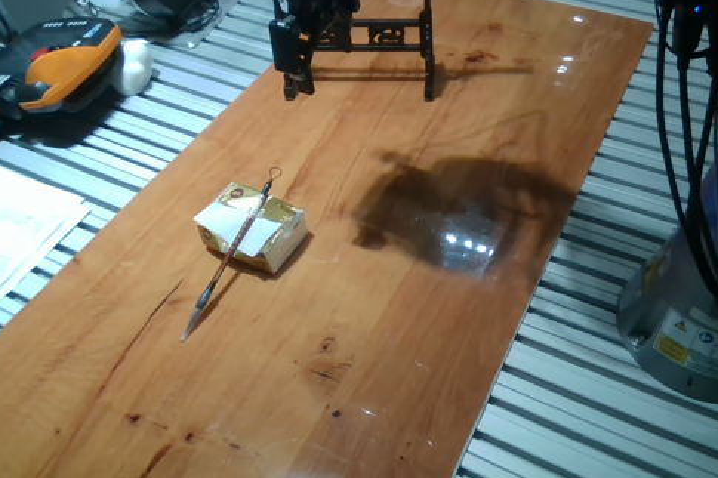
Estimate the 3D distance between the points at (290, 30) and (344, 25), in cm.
12.4
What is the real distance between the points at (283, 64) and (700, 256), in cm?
48.4
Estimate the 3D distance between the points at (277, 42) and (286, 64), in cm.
2.8
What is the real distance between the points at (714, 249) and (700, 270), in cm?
2.5
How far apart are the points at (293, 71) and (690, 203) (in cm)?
44.5
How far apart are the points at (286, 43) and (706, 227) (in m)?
0.473
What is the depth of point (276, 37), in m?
0.733
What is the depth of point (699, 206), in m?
0.687
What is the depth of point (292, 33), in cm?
72.5
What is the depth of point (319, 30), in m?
0.763
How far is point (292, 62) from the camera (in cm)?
74.5
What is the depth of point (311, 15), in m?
0.751
